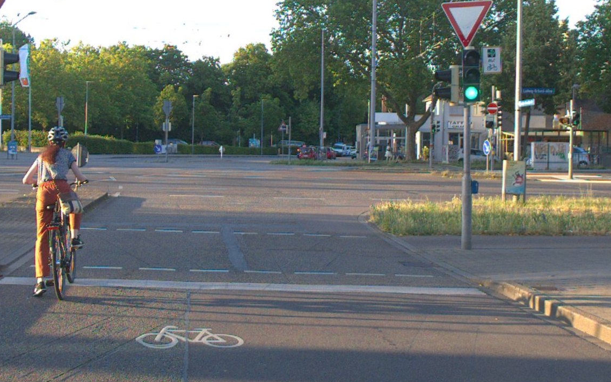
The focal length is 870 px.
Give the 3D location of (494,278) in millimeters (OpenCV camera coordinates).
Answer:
(2312, 1017, 10965)

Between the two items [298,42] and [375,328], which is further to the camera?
[298,42]

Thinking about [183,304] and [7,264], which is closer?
[183,304]

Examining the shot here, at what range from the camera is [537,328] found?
26.8ft

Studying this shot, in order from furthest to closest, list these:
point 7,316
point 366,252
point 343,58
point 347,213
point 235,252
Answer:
point 343,58 > point 347,213 > point 366,252 > point 235,252 > point 7,316

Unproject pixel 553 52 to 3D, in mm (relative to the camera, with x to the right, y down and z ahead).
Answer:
(16829, -9020, 60014)

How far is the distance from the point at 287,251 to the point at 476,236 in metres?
4.48

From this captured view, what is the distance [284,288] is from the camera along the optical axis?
9924 millimetres

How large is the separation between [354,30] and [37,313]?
190ft

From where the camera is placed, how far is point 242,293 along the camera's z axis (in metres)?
9.57

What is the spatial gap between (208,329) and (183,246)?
611 centimetres

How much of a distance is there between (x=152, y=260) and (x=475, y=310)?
4792mm

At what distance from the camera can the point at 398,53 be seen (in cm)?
7323

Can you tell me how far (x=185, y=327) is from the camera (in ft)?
25.5

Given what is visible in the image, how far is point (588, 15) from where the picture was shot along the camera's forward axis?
71905 millimetres

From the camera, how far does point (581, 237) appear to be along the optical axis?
1614 cm

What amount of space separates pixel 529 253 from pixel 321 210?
839cm

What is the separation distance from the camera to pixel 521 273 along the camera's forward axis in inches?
456

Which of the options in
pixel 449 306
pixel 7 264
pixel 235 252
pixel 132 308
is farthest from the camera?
pixel 235 252

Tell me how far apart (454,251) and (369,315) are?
6022mm

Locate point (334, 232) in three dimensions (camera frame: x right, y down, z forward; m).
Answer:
(0.55, 0.75, 16.65)

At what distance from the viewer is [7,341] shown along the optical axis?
6794mm

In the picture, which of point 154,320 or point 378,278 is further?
point 378,278
